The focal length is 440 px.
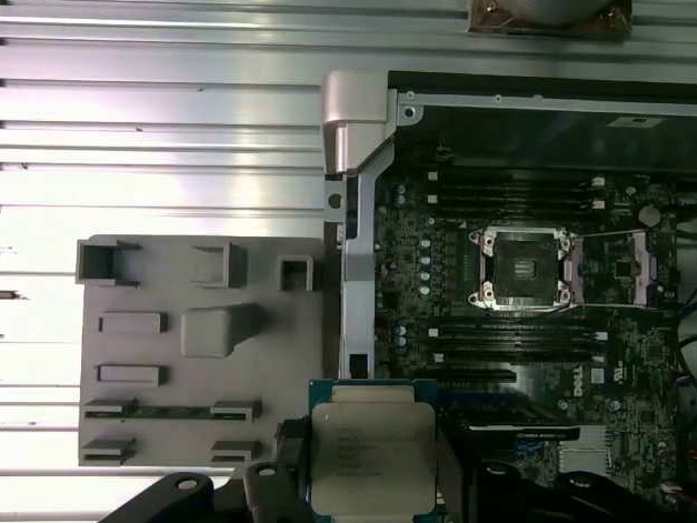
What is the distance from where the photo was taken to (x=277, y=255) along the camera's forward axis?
1.323ft

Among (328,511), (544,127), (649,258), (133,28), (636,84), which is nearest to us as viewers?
(328,511)

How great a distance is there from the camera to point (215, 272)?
39.8 cm

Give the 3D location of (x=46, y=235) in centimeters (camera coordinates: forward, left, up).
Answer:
(40.4, 28.1, 2.4)

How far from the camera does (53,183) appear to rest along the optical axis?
1.334 feet

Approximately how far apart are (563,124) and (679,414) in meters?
0.299

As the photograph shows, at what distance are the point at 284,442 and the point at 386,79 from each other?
0.654 feet

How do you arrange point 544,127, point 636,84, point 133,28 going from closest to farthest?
point 636,84 → point 544,127 → point 133,28

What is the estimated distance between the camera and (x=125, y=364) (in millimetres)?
388

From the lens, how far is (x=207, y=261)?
0.399 m

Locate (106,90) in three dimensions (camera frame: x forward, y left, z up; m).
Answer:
(0.413, 0.229, 0.162)

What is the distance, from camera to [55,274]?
0.402m

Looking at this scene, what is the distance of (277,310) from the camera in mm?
399

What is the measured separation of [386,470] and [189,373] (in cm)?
29.5

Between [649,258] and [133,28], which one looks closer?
[649,258]

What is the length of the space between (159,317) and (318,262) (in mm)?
148

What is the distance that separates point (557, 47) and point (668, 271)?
23.9 cm

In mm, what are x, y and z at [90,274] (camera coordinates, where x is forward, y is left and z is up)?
(368, 218, -11)

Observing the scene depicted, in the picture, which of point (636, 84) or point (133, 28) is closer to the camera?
point (636, 84)

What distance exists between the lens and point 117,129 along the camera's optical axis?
1.352 feet

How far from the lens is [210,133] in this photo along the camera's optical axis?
41.4 cm

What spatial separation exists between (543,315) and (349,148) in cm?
25.3

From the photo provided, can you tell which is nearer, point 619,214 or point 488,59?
point 619,214
